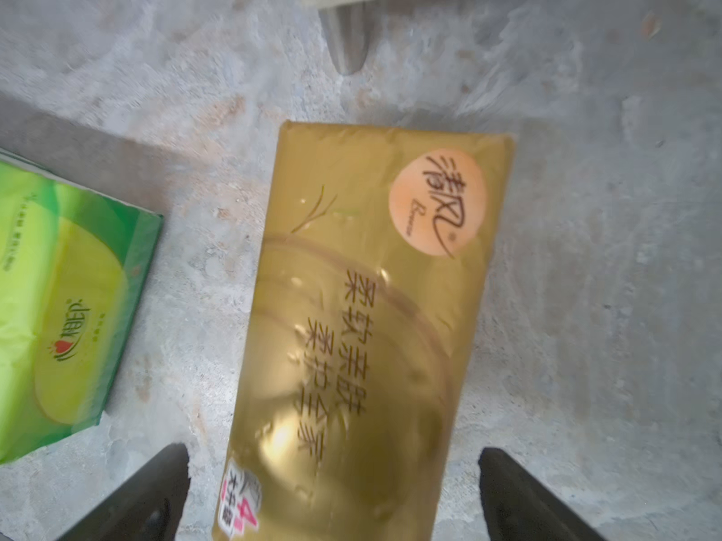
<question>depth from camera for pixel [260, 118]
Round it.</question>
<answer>0.19 meters</answer>
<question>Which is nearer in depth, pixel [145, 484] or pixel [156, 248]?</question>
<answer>Pixel [145, 484]</answer>
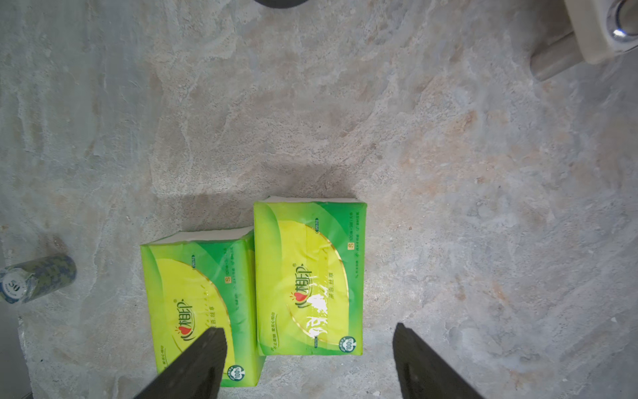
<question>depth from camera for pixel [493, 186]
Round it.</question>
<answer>0.24 meters</answer>
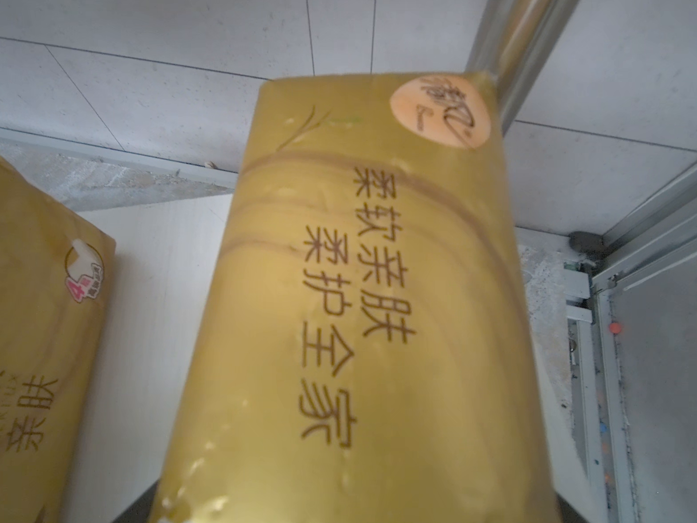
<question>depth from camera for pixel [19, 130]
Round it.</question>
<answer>0.32 meters</answer>
